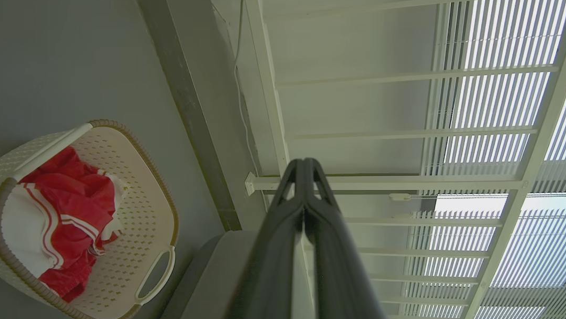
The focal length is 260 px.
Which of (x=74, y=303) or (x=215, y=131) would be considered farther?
(x=215, y=131)

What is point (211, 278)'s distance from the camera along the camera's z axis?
25.25 inches

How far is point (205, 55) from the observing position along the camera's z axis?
752mm

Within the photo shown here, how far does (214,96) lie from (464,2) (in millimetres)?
769

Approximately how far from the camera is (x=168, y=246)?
495mm

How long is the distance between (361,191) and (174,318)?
0.884m

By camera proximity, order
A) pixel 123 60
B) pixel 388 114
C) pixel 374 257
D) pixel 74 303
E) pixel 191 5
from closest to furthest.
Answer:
1. pixel 74 303
2. pixel 123 60
3. pixel 191 5
4. pixel 388 114
5. pixel 374 257

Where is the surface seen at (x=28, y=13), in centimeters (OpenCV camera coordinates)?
(-39.9, -22.8, 38.2)

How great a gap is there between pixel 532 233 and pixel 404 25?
1.049 m

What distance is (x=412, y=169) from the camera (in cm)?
103.5

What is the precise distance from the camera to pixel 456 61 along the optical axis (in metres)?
0.718

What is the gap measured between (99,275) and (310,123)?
0.849 meters

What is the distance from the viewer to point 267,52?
2.428 ft

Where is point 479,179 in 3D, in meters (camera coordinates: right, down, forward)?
(0.678, 0.069, 0.840)

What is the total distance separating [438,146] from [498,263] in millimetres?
584

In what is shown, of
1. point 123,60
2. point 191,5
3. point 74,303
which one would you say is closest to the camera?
point 74,303

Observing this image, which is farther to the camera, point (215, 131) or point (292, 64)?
point (292, 64)

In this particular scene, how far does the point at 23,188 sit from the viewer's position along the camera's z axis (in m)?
0.343

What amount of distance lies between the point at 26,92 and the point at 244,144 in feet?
2.286

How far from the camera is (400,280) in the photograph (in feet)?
3.958

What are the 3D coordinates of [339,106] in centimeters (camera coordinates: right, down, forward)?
(22.9, -21.5, 102.2)

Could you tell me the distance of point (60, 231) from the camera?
1.222 feet

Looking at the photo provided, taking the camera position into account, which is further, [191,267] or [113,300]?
[191,267]
